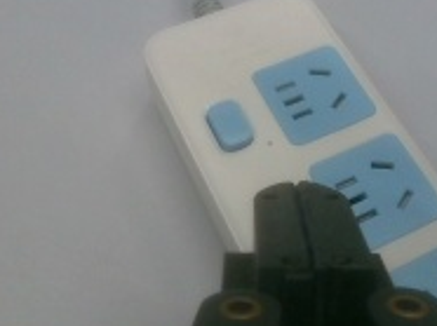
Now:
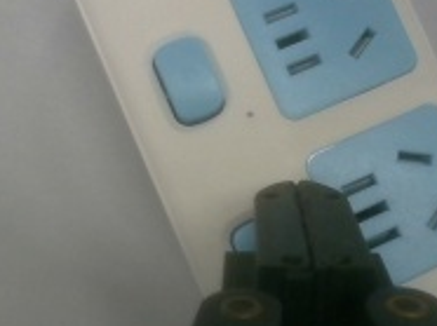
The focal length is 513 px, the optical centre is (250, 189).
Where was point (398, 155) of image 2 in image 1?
[371, 165]
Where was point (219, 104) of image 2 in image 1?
[249, 138]
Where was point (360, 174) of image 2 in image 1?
[346, 177]
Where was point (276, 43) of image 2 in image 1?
[283, 103]
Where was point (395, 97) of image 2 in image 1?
[364, 130]
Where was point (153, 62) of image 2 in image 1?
[206, 116]
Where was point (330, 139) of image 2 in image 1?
[323, 156]
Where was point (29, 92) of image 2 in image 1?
[117, 158]
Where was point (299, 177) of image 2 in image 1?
[303, 179]
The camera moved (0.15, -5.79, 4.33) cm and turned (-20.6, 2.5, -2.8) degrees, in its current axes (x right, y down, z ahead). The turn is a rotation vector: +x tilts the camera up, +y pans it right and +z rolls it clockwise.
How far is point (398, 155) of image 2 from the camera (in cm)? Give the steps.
Match in image 1: (371, 165)
Lens distortion: small
Without the rotation = (371, 165) rotated by (20.6, -2.5, 2.8) degrees = (362, -24)
Disparity in y = -24 - 155 = -179 px
Pixels from centre = -24 - 189 = -213 px
Depth = (focal length · move down - pixels from centre · move ahead) / disparity = (513 · (-5.79) - (-213) · 4.33) / (-179) = (-2970.27 - (-922.29)) / (-179) = -2047.98 / (-179) = 11.4 cm
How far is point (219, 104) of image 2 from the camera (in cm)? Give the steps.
Match in image 1: (249, 138)
Lens distortion: small
Without the rotation = (249, 138) rotated by (20.6, -2.5, 2.8) degrees = (233, -65)
Disparity in y = -65 - 104 = -169 px
Pixels from centre = -65 - 189 = -254 px
Depth = (focal length · move down - pixels from centre · move ahead) / disparity = (513 · (-5.79) - (-254) · 4.33) / (-169) = (-2970.27 - (-1099.82)) / (-169) = -1870.45 / (-169) = 11.1 cm
